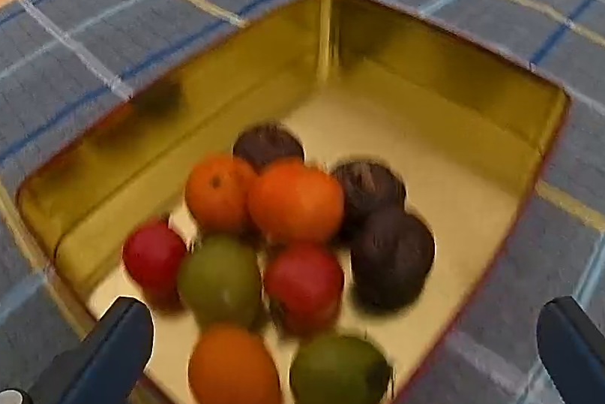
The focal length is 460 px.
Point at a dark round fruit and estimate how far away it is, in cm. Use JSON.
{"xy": [392, 252], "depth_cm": 17.9}
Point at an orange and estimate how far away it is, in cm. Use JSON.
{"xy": [234, 374], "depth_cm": 14.6}
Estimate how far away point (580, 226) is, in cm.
23.1
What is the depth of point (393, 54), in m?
0.296
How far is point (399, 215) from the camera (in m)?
0.193
